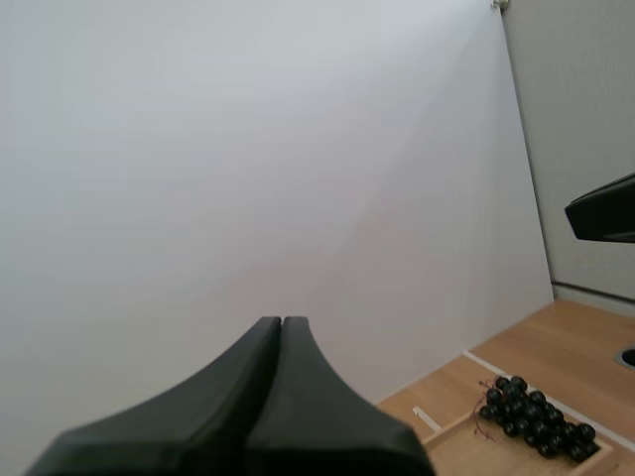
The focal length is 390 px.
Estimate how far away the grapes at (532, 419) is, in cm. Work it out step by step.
Physical size ≈ 17.1 cm
Edges: (480, 384), (588, 456)
Apparent size = sqrt((588 - 480)^2 + (456 - 384)^2) = 130 px
Distance from the camera = focal length * physical size / apparent size = 390 * 17.1 / 130 = 51.3 cm
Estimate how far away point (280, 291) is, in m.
0.61
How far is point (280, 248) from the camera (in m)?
0.60
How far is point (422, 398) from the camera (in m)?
0.64
